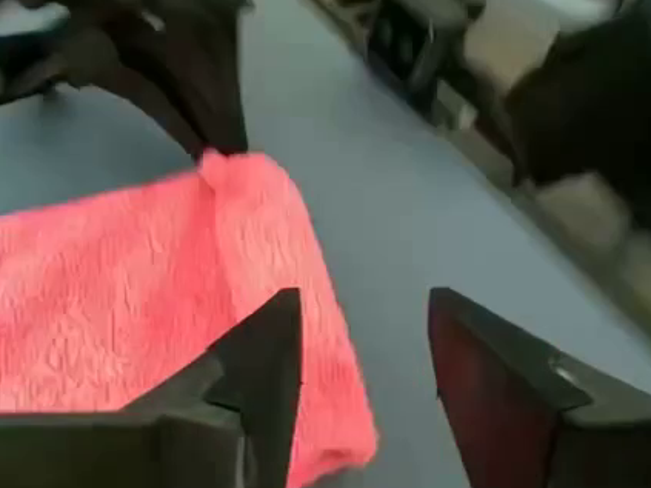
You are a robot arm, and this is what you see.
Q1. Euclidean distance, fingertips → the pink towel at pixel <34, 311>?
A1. 14.0 cm

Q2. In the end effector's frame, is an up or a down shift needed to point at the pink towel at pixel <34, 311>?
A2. down

